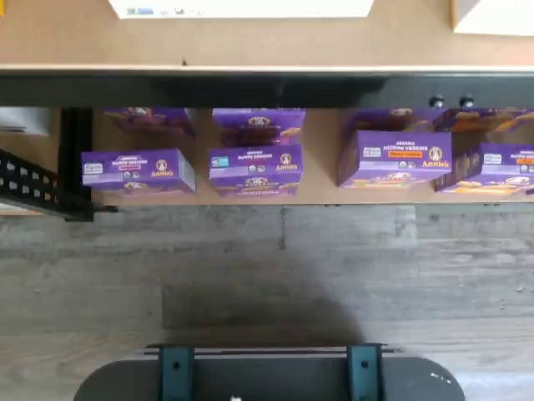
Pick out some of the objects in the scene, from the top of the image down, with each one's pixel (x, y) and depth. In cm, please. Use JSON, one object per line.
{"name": "purple snack box", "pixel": [147, 119], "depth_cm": 86.1}
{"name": "purple snack box", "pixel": [421, 119], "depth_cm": 83.9}
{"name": "white box", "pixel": [25, 120], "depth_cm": 85.9}
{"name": "purple snack box", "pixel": [239, 127], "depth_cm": 81.9}
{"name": "purple snack box", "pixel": [377, 159], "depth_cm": 74.1}
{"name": "purple snack box", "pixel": [488, 168], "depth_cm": 74.6}
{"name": "purple snack box", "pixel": [274, 170], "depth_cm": 73.8}
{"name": "purple snack box", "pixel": [140, 172], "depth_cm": 73.7}
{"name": "black metal shelf frame", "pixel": [23, 184], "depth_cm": 71.1}

